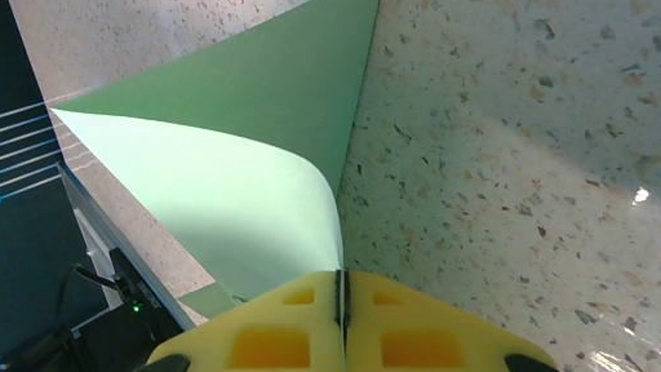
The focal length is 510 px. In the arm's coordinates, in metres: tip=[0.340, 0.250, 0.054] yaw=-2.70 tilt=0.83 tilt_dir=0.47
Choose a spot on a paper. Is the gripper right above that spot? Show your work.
Paper: pixel (247, 145)
Spot straight below the gripper: (488, 194)
Gap right in the image ≈ -0.026 m
Gap up in the image ≈ 0.022 m
Image right, in the arm's axes = (cos(yaw), sin(yaw)) = (cos(-2.70), sin(-2.70)) = (-0.904, -0.427)
Image up, in the arm's axes = (-sin(yaw), cos(yaw)) = (0.427, -0.904)
Move = gap right * image right + gap up * image up = -0.026 * (-0.904, -0.427) + 0.022 * (0.427, -0.904) = (0.033, -0.009) m
Target = tip + move = (0.340, 0.250) + (0.033, -0.009) = (0.373, 0.241) m
Length of the move = sqrt(0.033^2 + (-0.009)^2) = 0.034 m
Lined up (within 0.02 m)? 0.034 >= 0.02, so no
